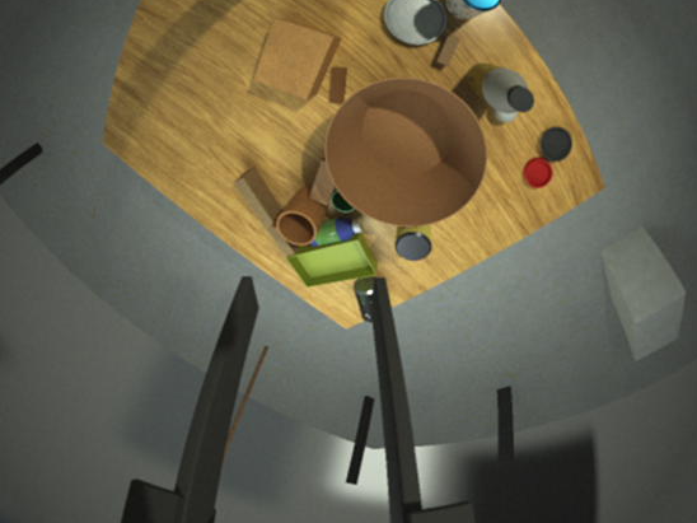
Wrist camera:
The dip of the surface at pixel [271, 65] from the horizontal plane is 0 degrees.
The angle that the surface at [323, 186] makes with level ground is 0 degrees.
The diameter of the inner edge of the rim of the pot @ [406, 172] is 229 mm.
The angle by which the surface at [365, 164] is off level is 70 degrees.
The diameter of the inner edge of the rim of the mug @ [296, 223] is 72 mm.
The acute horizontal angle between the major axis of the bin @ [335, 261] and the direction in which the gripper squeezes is 27 degrees.
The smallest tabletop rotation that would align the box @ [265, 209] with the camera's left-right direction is 65 degrees.
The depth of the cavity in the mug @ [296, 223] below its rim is 104 mm.
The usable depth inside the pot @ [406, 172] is 128 mm.
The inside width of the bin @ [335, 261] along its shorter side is 106 mm.
